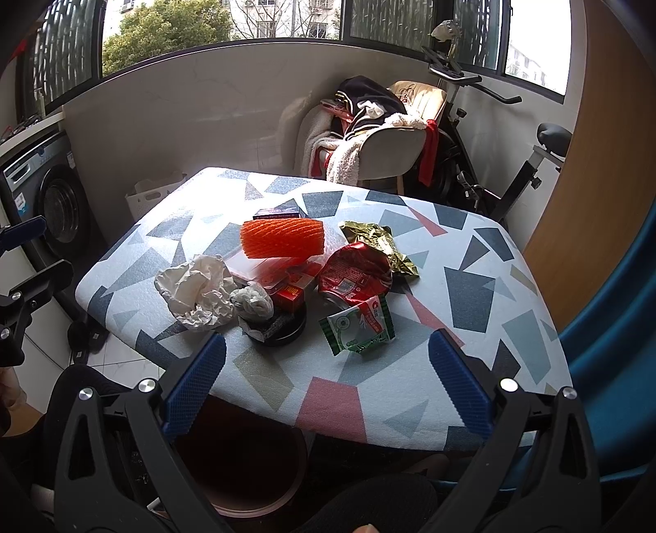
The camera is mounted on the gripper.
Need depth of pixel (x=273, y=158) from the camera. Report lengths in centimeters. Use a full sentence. Relative to the camera, pixel (x=273, y=158) sits at a depth of 132.1 centimeters.
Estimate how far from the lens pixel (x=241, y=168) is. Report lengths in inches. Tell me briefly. The camera sees pixel (x=241, y=168) at a depth of 50.7 inches.
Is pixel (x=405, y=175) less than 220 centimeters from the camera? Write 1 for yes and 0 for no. 1
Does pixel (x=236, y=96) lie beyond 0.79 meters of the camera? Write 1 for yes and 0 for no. 1
